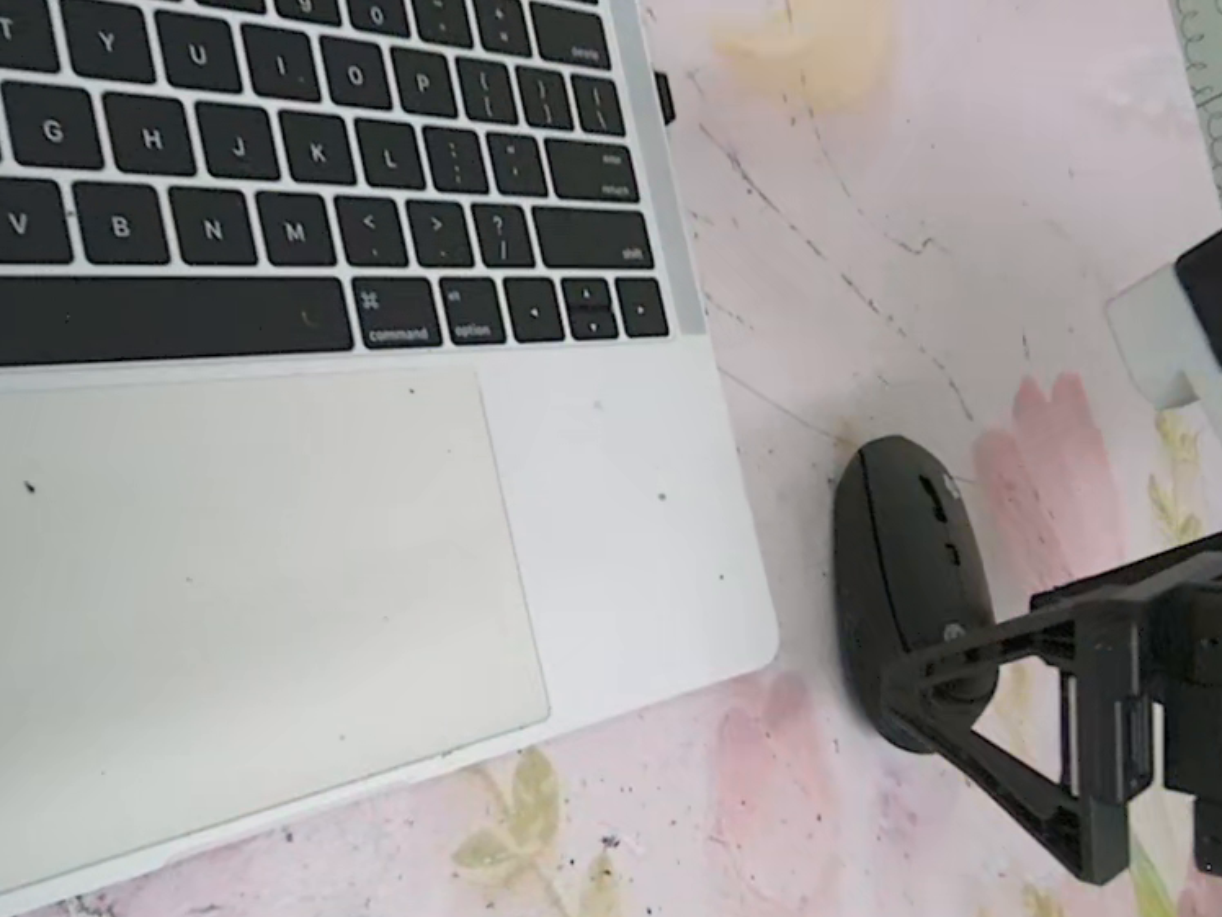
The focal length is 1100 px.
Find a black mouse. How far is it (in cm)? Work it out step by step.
Location: (912, 594)
Edges: (835, 598), (987, 588)
Size in the image = √((987 − 835)² + (598 − 588)²) = 152 px
Real size ≈ 5.0 cm
Distance from the camera = focal length × real size ÷ size in the image = 1100 × 5.0 ÷ 152 = 36.2 cm
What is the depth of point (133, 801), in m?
0.21
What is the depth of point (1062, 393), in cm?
47.4
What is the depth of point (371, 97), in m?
0.27
